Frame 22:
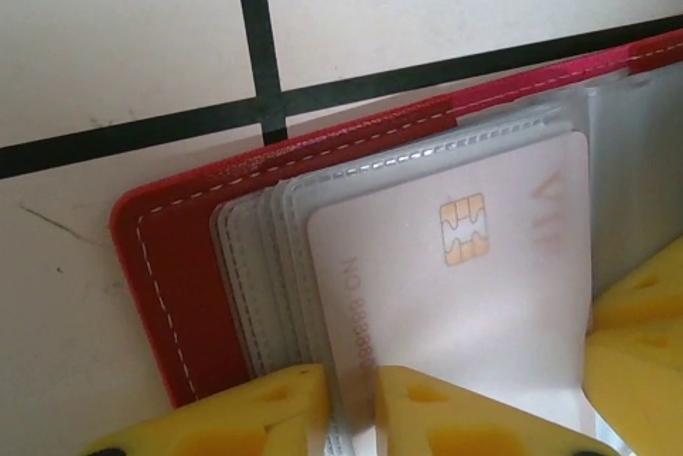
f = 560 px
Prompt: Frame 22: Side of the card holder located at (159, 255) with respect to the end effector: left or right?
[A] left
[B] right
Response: [A]

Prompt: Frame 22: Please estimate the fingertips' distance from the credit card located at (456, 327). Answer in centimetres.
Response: 2.2 cm

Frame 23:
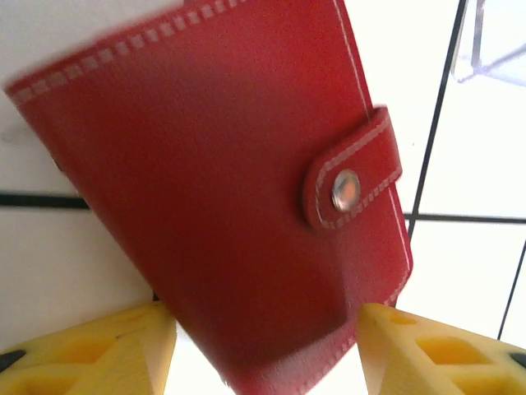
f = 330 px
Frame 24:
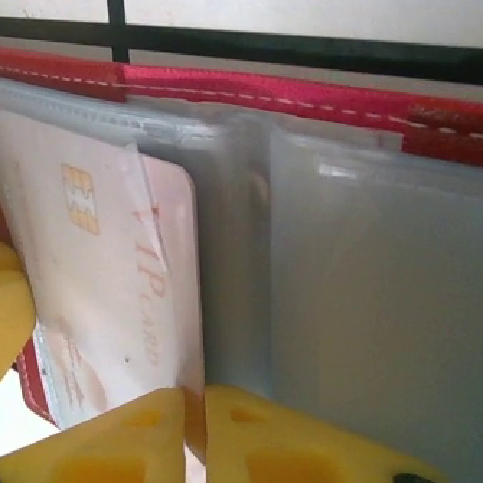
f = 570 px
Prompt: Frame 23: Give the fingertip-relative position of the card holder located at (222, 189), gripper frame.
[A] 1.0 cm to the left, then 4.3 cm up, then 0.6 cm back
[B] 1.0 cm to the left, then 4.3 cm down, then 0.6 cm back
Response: [A]

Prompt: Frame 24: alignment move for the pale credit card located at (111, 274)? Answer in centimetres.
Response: 1.5 cm to the left, then 1.5 cm up

